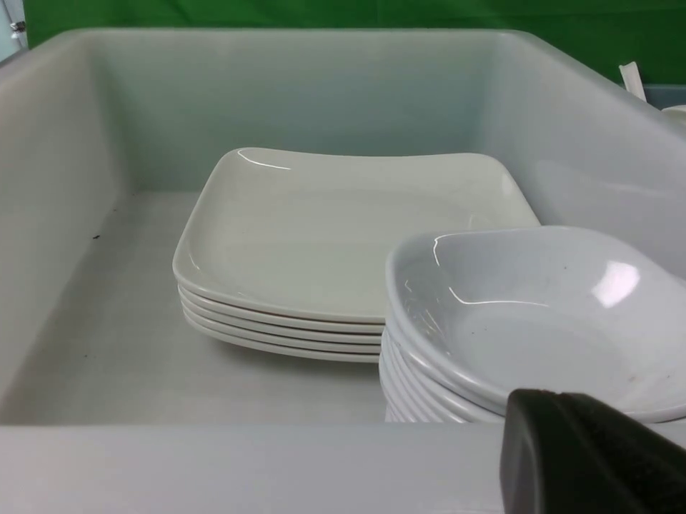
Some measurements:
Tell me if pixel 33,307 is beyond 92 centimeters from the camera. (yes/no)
No.

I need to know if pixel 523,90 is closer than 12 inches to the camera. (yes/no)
No.

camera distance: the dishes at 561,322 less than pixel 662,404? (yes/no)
No.

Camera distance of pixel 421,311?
26.6 centimeters.

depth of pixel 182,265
38.1 centimeters.

